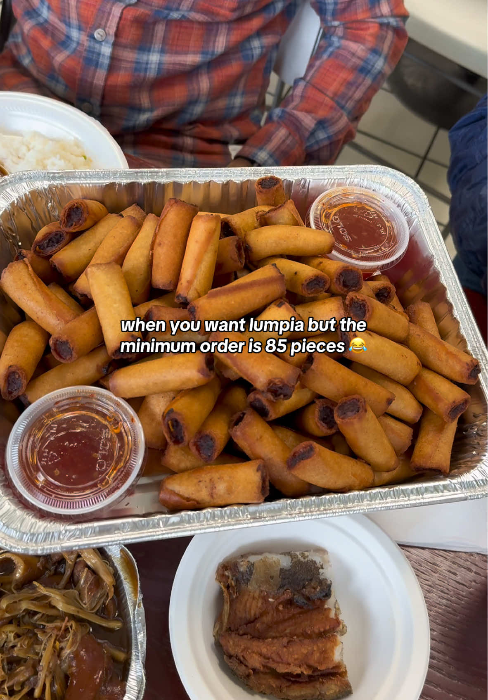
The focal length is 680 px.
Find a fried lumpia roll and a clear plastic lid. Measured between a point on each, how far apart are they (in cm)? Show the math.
Fried lumpia roll: at (216, 486), depth ≈ 38.3 cm
Clear plastic lid: at (75, 451), depth ≈ 38.9 cm
Gap in the image plane ≈ 8.4 cm
Depth gap = 38.9 − 38.3 = 0.6 cm
Straight-line distance = √(gap in the image plane² + depth gap²) = √(8.4² + 0.6²) = 8.4 cm
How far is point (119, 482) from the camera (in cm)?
38.1
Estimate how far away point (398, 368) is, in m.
0.42
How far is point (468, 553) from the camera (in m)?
0.48
